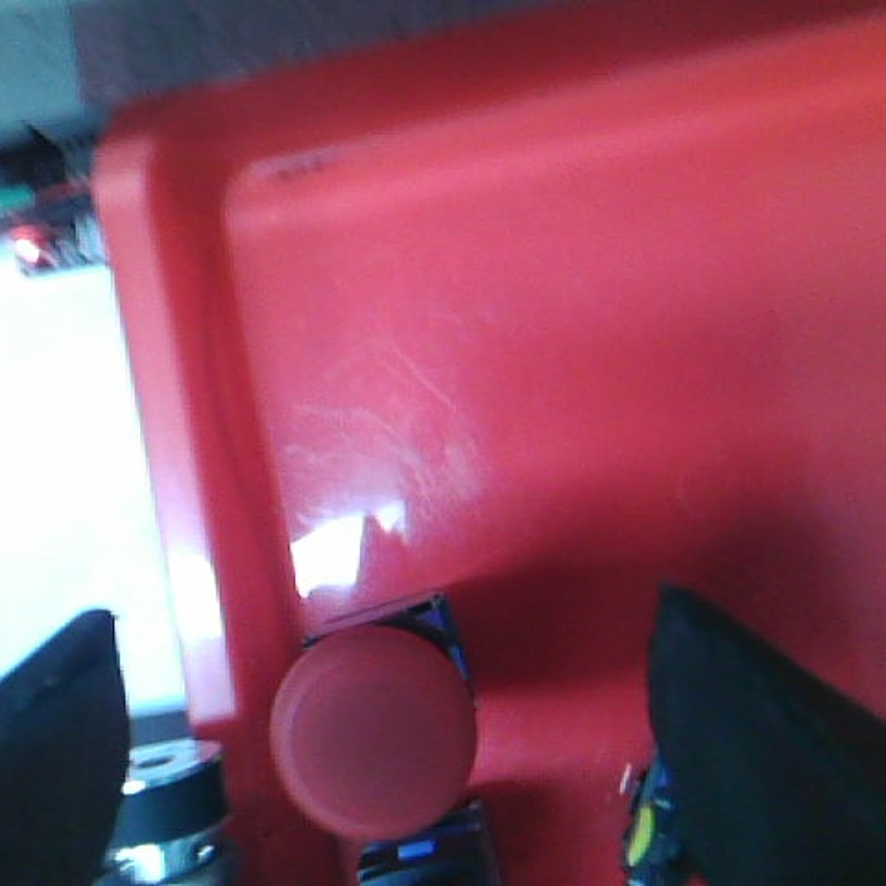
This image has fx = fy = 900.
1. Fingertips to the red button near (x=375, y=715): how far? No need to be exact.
5 cm
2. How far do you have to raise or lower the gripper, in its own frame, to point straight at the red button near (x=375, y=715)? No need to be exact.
4 cm down
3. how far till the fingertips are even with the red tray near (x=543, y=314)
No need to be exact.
14 cm
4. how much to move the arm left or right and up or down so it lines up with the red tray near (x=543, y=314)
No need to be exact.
4 cm right, 1 cm up
